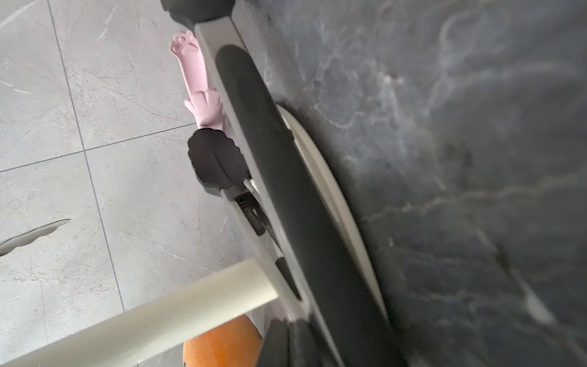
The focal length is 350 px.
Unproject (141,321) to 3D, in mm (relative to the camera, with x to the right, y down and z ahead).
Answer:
(-59, 49, 142)

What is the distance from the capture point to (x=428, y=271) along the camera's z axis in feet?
0.26

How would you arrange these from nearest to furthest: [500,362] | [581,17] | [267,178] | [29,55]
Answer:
[581,17]
[500,362]
[267,178]
[29,55]

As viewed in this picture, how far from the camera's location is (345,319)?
8.6 centimetres

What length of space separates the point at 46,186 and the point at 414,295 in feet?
1.87

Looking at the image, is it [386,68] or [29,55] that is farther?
[29,55]

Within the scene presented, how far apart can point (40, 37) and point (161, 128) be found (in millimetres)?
213

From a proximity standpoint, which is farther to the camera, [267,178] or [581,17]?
[267,178]

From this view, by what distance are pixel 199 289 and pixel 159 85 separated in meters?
0.47

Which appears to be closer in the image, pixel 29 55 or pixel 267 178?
pixel 267 178

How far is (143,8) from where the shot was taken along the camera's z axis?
0.53m

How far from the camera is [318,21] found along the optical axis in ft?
0.29

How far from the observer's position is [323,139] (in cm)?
11.0

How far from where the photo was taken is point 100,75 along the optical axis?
0.52m

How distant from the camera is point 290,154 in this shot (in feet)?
0.34

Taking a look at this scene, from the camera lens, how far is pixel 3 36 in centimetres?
48.1

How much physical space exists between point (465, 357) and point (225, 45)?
117 mm

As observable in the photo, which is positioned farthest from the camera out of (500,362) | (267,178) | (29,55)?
(29,55)

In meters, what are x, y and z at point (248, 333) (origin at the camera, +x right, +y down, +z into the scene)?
(-0.051, 0.153, 0.412)

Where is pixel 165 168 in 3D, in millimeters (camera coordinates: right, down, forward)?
(-205, -24, 553)

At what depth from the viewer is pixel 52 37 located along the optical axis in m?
0.50

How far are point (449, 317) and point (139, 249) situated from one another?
1.790 feet

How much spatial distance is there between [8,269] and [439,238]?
611 mm
